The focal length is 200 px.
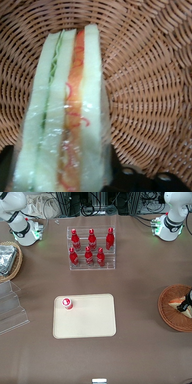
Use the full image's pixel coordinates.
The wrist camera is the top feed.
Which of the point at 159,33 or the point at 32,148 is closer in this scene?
the point at 32,148

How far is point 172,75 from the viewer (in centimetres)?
19.7

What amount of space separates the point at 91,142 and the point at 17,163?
47 mm

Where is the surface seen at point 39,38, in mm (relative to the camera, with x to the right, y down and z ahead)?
(-55, -56, 190)

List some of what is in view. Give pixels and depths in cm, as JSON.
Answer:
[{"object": "sandwich", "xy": [66, 142], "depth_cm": 12.4}, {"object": "basket", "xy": [167, 64], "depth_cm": 19.6}]

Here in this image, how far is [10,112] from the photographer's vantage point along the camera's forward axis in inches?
8.35

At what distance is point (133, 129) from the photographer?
213mm

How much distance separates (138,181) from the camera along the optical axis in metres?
0.110

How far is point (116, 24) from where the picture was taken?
0.186 metres

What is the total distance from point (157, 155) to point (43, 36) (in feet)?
0.569

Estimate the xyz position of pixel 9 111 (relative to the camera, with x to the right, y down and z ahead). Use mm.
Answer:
(-93, 16, 210)

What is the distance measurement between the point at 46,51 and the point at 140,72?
9.3 centimetres

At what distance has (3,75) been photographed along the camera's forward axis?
0.656 ft

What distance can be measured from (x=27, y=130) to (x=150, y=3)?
14.2 centimetres

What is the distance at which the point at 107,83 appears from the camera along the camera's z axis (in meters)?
0.200

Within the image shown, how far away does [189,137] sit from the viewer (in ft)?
0.665

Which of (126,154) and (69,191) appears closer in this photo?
(69,191)

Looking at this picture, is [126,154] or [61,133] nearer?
[61,133]
